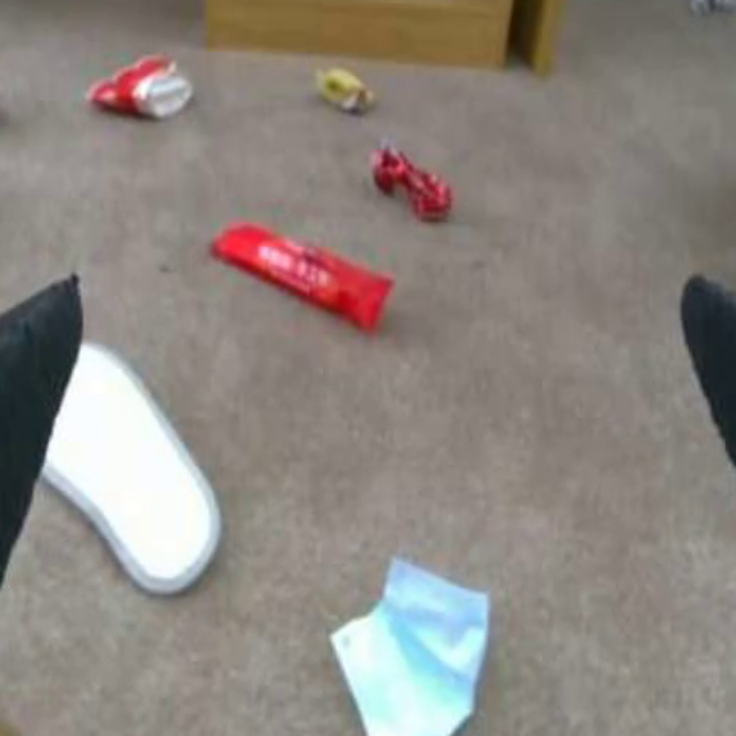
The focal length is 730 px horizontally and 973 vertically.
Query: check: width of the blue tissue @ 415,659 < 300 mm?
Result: Yes
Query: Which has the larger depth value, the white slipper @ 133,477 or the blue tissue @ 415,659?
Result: It's the white slipper.
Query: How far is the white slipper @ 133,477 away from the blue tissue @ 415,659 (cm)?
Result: roughly 26 cm
